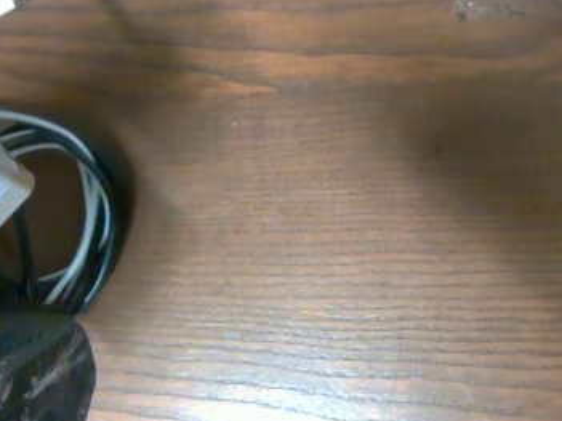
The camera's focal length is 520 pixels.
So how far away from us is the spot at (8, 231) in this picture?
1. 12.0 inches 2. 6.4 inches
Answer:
1
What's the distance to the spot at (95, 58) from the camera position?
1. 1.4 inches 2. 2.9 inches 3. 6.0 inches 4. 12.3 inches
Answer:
4
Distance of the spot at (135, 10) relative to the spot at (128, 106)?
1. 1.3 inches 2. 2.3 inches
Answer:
2
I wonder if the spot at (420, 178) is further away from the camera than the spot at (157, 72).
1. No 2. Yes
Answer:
1
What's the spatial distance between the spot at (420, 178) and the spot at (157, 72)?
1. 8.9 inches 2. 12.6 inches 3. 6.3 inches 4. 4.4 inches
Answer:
3
